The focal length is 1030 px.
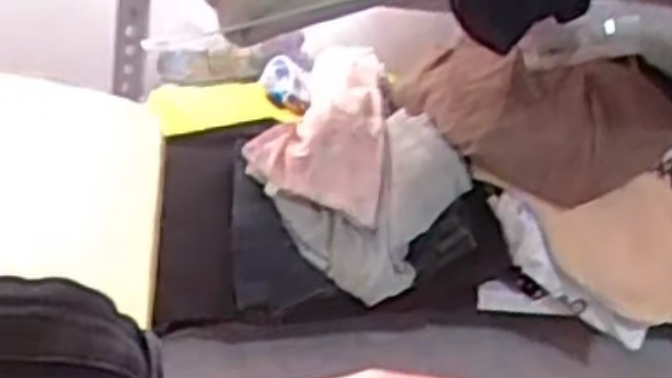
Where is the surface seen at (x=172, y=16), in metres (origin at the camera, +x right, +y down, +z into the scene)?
(-0.172, -0.182, 1.080)

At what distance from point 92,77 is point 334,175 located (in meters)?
0.364

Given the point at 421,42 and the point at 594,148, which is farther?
the point at 421,42

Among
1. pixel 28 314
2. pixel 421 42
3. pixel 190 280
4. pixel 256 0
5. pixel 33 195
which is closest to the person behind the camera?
pixel 28 314

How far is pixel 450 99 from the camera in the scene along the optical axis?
1447 mm

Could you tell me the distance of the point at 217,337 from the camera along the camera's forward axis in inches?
53.74

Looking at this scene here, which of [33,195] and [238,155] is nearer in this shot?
[33,195]

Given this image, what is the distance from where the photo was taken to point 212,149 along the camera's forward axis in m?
1.325

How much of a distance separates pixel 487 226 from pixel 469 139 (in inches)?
4.74

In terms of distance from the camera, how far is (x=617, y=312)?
4.581 feet

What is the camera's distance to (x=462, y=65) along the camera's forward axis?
1518mm

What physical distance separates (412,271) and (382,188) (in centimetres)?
12.0

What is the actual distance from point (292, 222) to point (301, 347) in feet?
0.739

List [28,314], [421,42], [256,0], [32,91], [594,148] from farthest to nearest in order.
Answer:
1. [421,42]
2. [594,148]
3. [256,0]
4. [32,91]
5. [28,314]

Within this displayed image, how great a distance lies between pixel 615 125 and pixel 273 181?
48.8 cm

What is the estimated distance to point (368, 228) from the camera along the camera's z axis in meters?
1.377

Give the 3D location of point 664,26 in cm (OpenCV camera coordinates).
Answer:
(35.3, -17.4, 112.9)

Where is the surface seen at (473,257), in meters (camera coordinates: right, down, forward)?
(0.184, 0.092, 1.385)

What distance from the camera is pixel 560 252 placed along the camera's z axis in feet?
4.449

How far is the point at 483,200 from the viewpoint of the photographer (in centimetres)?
138.8

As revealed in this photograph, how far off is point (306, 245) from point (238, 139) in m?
0.165

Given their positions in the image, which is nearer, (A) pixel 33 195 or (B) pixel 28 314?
(B) pixel 28 314

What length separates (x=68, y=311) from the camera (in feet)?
1.255
